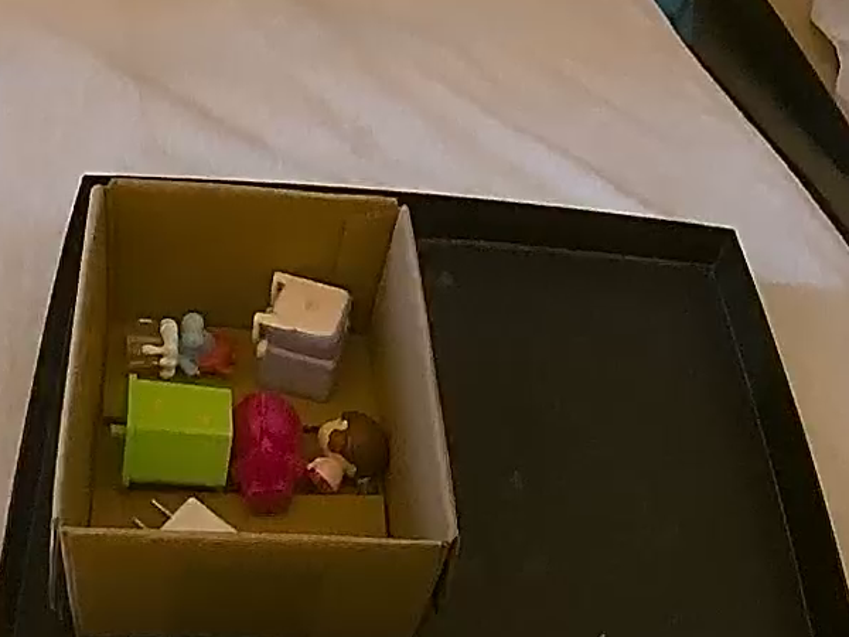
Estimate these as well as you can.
If the magenta toy is the target, which direction of camera turn would worsen the aim, right or left?
right

Facing the same way as the lens, would the magenta toy be off to your left or right?
left

